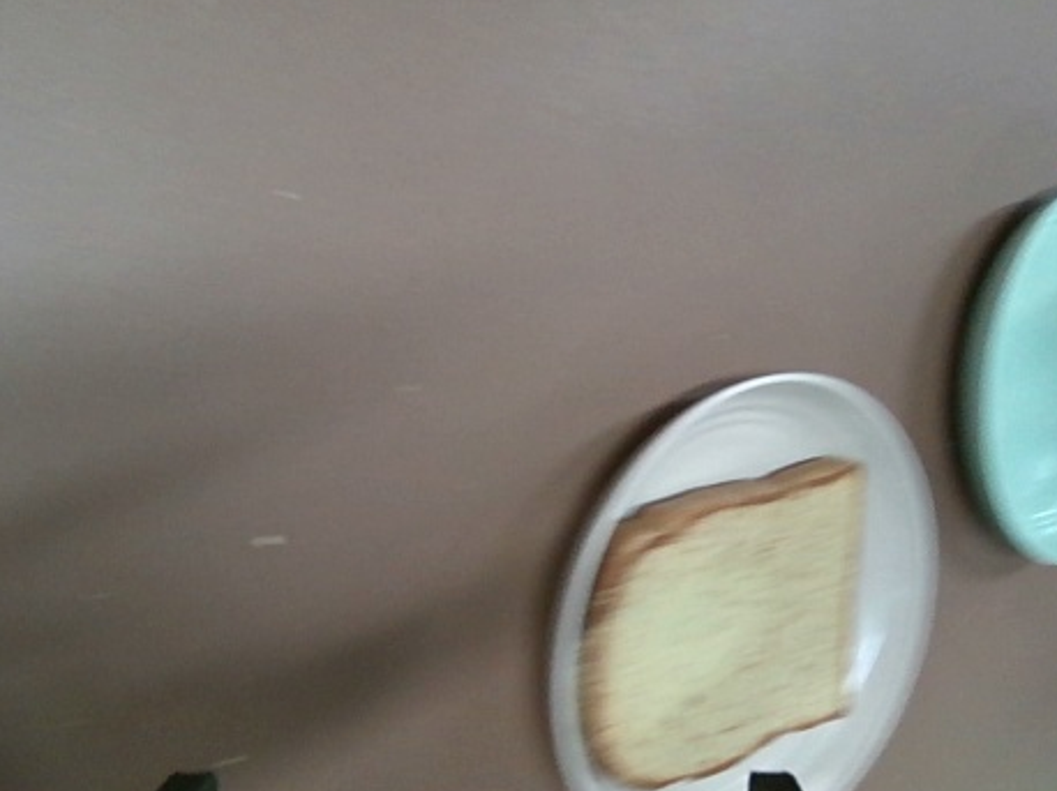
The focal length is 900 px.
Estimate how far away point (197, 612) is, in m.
0.255
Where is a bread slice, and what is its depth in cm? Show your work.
Location: (716, 644)
Edge pixels: (707, 774), (729, 482)
Size in the image = √((729 − 707)² + (774 − 482)²) = 293 px
Physical size ≈ 11.7 cm
Distance = focal length × physical size / size in the image = 900 × 11.7 / 293 = 35.9 cm
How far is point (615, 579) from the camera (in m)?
0.309
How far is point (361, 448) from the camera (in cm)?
27.5
